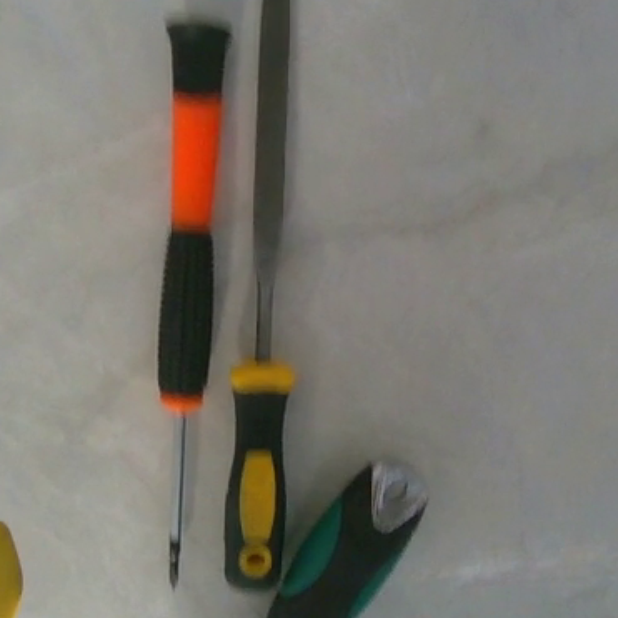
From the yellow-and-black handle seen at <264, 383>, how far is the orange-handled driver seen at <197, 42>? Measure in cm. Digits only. 8.3
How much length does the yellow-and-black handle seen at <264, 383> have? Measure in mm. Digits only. 60
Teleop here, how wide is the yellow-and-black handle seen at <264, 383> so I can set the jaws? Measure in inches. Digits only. 0.5
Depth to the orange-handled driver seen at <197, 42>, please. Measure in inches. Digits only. 6.0
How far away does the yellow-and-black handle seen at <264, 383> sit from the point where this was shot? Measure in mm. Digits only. 165
